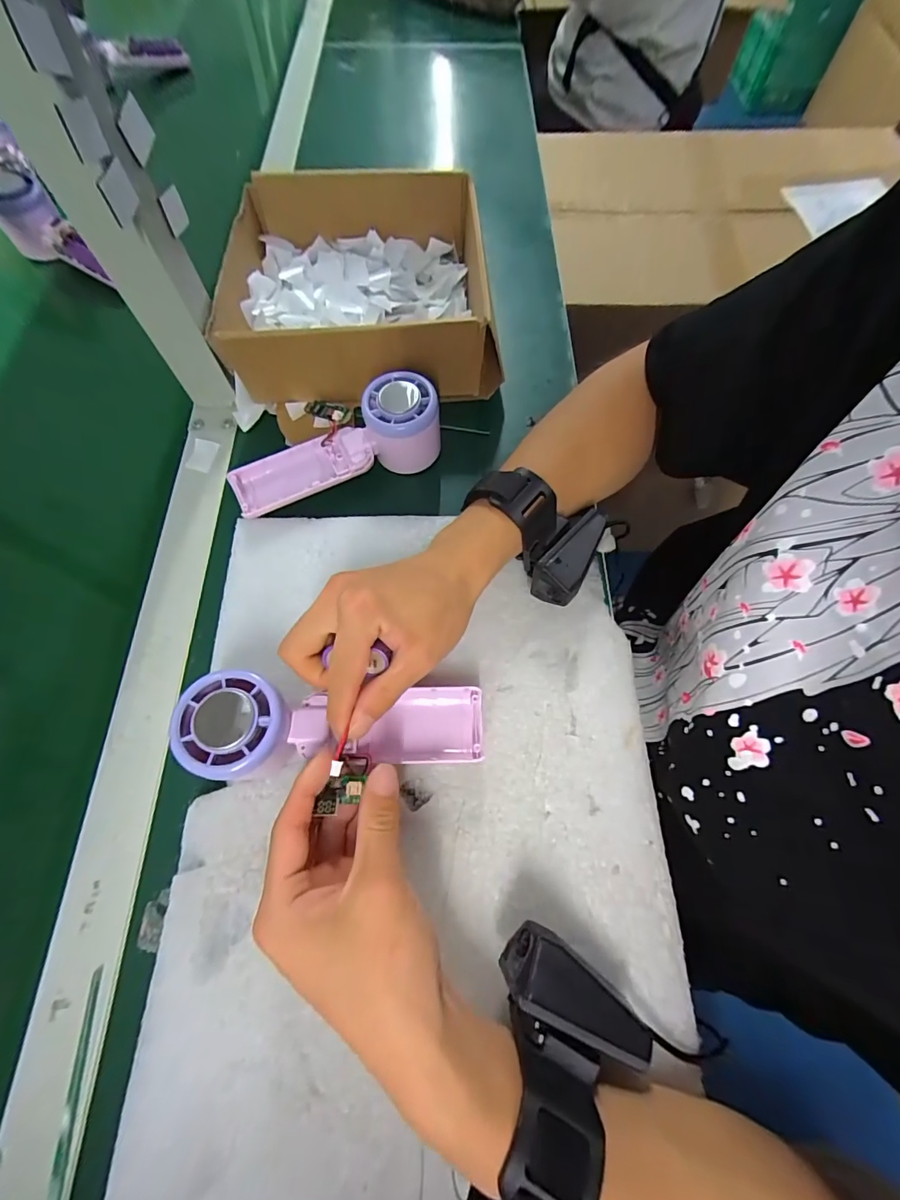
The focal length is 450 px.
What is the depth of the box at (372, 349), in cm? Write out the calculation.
Edges: (207, 326), (495, 326)
Physical size ≈ 25.8 cm
Size in the image = 495 − 207 = 288 px
Distance = focal length × physical size ÷ size in the image = 450 × 25.8 ÷ 288 = 40.3 cm
